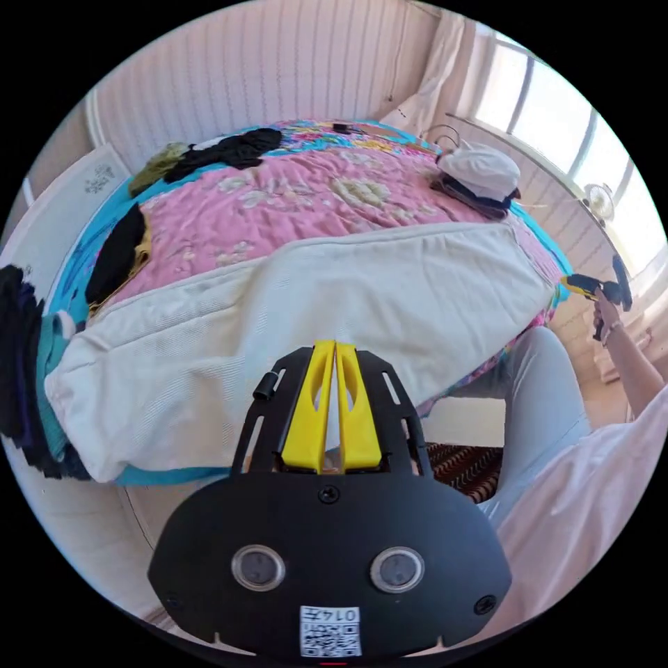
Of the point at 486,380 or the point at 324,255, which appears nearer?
the point at 324,255

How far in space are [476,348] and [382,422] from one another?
1.046 feet

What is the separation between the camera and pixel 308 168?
50.9 centimetres

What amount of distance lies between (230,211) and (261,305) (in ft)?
1.213

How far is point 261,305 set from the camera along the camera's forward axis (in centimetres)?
25.4

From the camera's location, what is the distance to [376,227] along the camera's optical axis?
40.1 cm

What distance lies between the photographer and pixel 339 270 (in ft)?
0.984

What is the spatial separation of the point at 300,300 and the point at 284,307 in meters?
0.025

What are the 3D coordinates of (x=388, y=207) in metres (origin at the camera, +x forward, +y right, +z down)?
(0.445, 0.141, -0.363)

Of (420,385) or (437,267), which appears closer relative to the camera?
(420,385)

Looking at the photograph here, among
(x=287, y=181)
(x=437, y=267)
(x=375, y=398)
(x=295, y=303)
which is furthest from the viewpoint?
(x=287, y=181)

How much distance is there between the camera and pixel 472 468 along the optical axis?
1.155ft

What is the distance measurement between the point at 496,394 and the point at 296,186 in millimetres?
829

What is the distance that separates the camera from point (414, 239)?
365 millimetres

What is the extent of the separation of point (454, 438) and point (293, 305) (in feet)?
3.468

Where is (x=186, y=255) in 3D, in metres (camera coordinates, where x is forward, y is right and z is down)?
(0.327, -0.325, -0.187)

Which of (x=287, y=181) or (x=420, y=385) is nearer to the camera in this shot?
(x=420, y=385)

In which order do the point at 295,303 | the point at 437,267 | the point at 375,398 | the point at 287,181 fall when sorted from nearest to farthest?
the point at 375,398 → the point at 295,303 → the point at 437,267 → the point at 287,181

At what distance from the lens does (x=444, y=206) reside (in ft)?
1.608

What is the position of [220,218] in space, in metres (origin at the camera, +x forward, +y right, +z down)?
(0.387, -0.293, -0.311)

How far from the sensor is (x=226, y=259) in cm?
32.6

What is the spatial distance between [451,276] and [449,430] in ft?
2.868

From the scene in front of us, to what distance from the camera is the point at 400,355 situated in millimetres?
272
